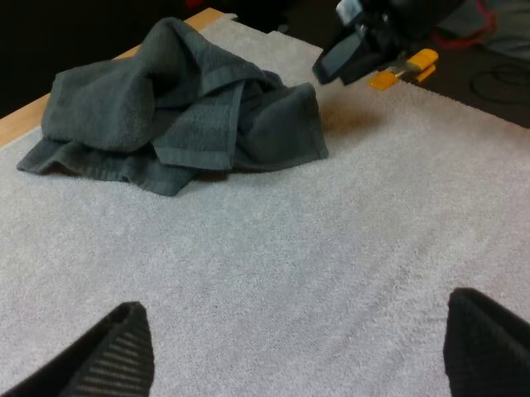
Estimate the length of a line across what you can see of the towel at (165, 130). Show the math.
Actual size ≈ 16.9 cm
Edge pixels: (144, 39), (180, 189)
Apparent size = √((180 - 144)² + (189 - 39)²) = 154 px
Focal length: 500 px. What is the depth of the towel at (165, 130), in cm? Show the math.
Depth = focal length × actual size / apparent size = 500 × 16.9 / 154 = 54.9 cm
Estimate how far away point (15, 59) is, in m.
0.715
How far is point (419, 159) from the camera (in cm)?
56.7
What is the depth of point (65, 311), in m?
0.437
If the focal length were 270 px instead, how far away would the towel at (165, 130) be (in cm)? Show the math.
Depth = focal length × actual size / apparent size = 270 × 16.9 / 154 = 29.6 cm
